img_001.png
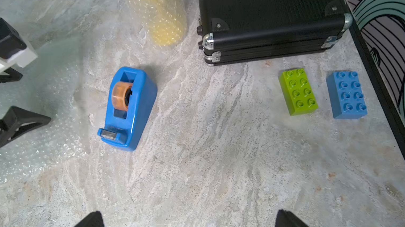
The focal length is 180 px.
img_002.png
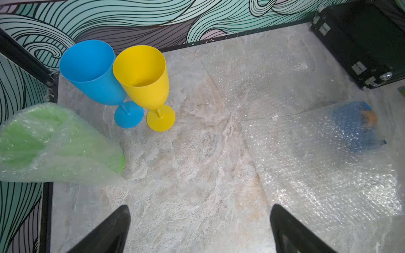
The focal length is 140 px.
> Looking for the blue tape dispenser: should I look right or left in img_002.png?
Right
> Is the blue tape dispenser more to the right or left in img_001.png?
Left
